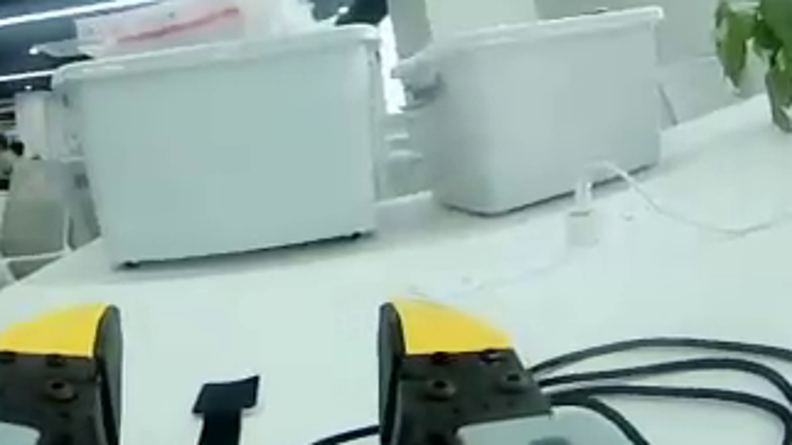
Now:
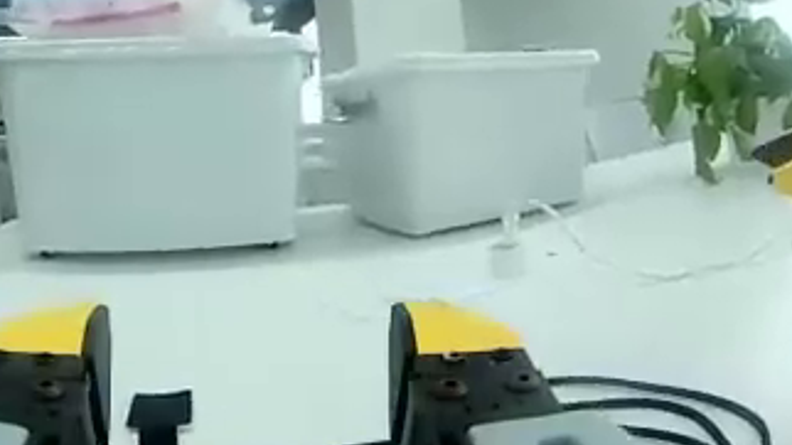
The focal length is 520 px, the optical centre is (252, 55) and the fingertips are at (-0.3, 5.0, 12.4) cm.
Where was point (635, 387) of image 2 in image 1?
[708, 346]
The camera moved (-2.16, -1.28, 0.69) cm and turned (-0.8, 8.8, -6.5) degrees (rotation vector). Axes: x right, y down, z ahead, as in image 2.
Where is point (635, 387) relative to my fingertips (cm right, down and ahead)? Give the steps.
In image 1: (708, 346)
Lens distortion: too large to triangulate
Depth by eye: about 17.5 cm
Right of the camera: about 20.4 cm
Down from the camera: about 17.7 cm
From the fingertips = (right, down, depth) - fingertips = (20.4, 17.7, 17.5) - (-0.3, 5.0, 12.4) = (20.7, 12.7, 5.1) cm
Between the fingers? no
